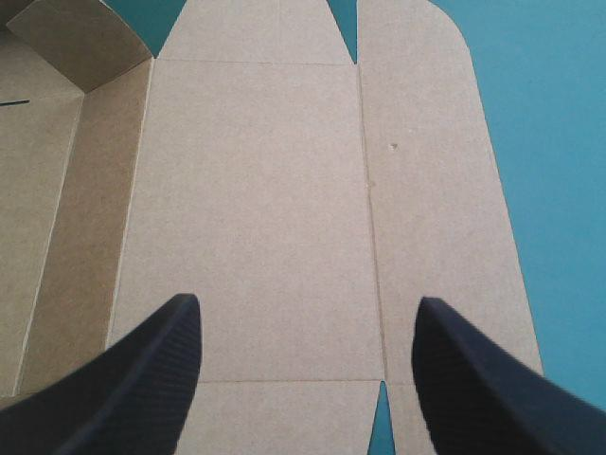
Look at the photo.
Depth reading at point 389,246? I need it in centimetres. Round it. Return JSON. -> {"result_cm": 35}
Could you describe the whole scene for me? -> A brown cardboard box lies opened out, mostly flat, on a teal surface, with creases dividing it into panels. Its left side is folded up, with a curved flap at the top left. Two dark gripper fingers reach in from the bottom corners.
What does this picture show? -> It shows an unfolded brown cardboard box on a teal surface, with two dark gripper fingers in the foreground.
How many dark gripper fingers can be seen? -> Two fingers.
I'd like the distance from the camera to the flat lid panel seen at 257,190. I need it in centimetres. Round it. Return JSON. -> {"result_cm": 37}
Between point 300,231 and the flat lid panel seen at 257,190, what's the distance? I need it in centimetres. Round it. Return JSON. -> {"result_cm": 5}
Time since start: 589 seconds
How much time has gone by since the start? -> 589 seconds have gone by since the start.
